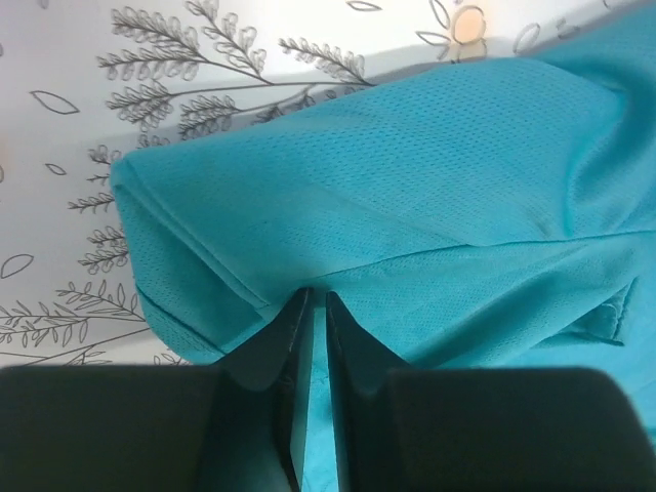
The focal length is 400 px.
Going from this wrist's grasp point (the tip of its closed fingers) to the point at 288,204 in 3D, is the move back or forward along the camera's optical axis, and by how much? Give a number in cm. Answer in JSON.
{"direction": "back", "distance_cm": 2.6}

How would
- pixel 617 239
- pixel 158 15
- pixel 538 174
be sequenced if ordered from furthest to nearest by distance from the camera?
pixel 617 239 > pixel 538 174 > pixel 158 15

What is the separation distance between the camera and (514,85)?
0.396 ft

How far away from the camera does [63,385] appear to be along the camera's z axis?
3.2 centimetres

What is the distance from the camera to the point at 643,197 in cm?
15.5

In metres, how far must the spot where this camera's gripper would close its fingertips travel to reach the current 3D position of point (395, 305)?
0.031

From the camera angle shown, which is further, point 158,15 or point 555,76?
point 555,76

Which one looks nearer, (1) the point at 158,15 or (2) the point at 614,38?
(1) the point at 158,15

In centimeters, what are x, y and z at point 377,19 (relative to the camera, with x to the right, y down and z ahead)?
(1.6, -6.2, 10.8)

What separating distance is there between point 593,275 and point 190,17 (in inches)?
7.06

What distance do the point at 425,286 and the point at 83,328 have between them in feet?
0.399

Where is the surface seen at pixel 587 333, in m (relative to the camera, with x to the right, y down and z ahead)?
(0.129, 0.040, 0.192)

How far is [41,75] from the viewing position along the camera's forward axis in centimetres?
9.5

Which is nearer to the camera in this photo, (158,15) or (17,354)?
(158,15)

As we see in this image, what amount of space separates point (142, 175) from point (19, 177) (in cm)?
3.2

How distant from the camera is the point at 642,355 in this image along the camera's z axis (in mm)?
212

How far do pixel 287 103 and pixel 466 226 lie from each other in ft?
0.243

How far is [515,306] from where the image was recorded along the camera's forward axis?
6.65 inches

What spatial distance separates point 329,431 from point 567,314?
0.115m

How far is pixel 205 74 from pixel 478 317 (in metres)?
0.139

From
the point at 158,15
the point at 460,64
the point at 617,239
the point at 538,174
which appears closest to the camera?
the point at 158,15

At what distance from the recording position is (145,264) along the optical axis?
12.4cm

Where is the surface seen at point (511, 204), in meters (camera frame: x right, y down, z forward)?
(0.067, -0.016, 0.140)

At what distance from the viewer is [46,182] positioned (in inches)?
4.24

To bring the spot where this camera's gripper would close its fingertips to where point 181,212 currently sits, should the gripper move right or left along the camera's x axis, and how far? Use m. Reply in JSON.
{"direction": "left", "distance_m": 0.039}

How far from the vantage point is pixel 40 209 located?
0.364 ft

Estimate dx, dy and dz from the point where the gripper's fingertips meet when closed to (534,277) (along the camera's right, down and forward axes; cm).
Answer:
(9.0, -0.7, 1.6)
